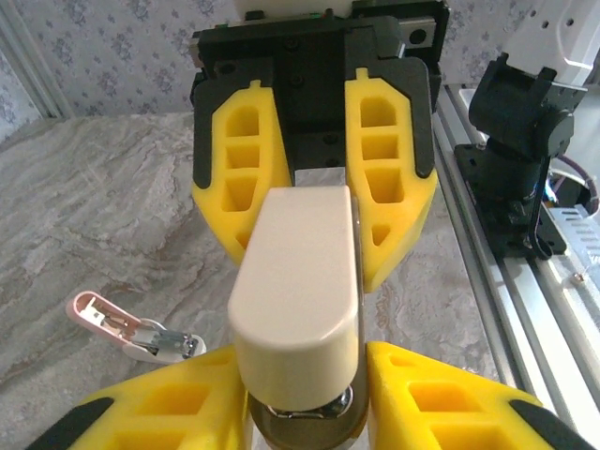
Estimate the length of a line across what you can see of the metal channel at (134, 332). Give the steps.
Physical span ≈ 2.9 cm
Edge pixels: (126, 352), (140, 319)
Apparent span = √((140 − 126)² + (352 − 319)²) = 36 px
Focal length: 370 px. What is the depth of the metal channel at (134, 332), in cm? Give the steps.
Depth = focal length × physical span ÷ apparent span = 370 × 2.9 ÷ 36 = 29.8 cm
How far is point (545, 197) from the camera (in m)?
0.433
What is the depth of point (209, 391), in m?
0.067
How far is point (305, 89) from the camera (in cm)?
14.2
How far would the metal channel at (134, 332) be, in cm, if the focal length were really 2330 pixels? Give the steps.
Depth = focal length × physical span ÷ apparent span = 2330 × 2.9 ÷ 36 = 187.7 cm
